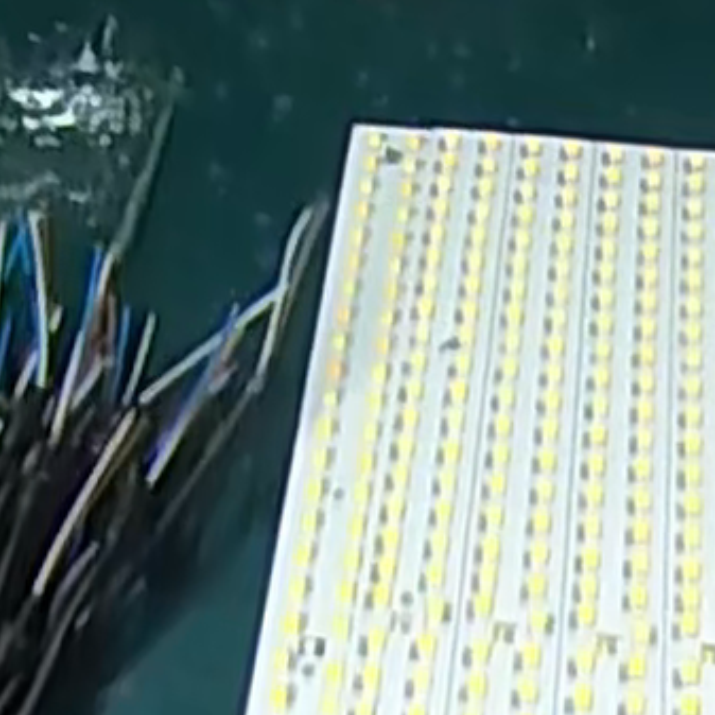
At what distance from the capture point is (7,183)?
34.9cm

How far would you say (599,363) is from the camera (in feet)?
1.026

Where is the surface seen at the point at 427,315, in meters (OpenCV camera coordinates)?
(0.014, -0.009, 0.323)

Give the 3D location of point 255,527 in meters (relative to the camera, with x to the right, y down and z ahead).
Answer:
(-0.019, 0.032, 0.304)

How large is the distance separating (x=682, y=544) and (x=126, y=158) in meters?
0.148

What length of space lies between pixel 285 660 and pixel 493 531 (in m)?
0.044

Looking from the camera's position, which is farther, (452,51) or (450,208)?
(452,51)

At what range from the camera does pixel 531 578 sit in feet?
0.938

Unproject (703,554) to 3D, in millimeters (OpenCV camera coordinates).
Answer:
(63, 36, 288)

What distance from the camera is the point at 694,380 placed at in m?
0.309

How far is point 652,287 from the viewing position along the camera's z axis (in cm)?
32.3

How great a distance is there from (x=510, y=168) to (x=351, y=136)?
0.037m

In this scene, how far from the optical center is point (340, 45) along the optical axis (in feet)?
1.230

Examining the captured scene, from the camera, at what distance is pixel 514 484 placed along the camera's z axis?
11.70 inches

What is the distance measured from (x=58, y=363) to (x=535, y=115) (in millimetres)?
131

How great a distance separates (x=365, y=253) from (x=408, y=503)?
0.202ft

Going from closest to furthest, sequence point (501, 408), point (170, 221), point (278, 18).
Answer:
1. point (501, 408)
2. point (170, 221)
3. point (278, 18)

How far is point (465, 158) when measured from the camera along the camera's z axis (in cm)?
34.4

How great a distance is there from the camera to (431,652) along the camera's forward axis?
0.278 m

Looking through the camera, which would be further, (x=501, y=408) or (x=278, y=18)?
(x=278, y=18)

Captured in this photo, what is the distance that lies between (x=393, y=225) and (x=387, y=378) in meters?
0.039

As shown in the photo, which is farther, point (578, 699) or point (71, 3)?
point (71, 3)

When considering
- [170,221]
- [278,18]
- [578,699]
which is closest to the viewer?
[578,699]
